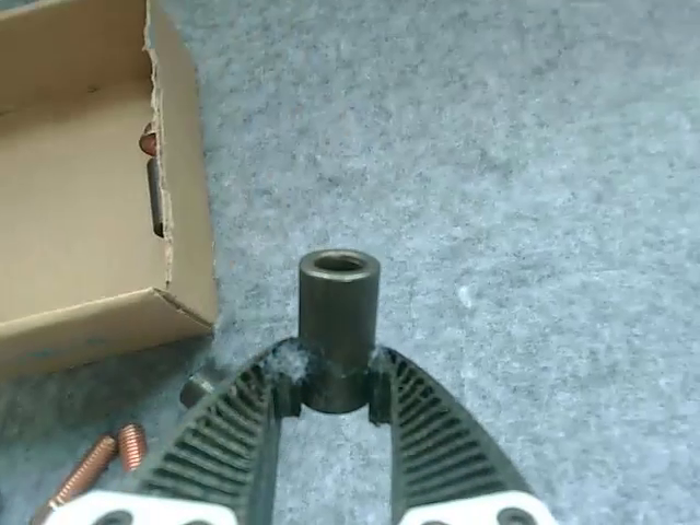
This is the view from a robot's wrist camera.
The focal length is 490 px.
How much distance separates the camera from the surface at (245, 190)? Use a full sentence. From the look of it, the surface at (245, 190) is 9.1 in from the camera.
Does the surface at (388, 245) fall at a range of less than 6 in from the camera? no
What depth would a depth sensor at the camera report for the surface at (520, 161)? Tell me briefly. The depth of the surface at (520, 161) is 8.5 in.
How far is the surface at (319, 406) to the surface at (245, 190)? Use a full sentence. The distance separating the surface at (319, 406) and the surface at (245, 190) is roughly 5.6 in.
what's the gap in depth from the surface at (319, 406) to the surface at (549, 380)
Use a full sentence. Measured from the camera, the surface at (549, 380) sits behind the surface at (319, 406) by 2.8 in.
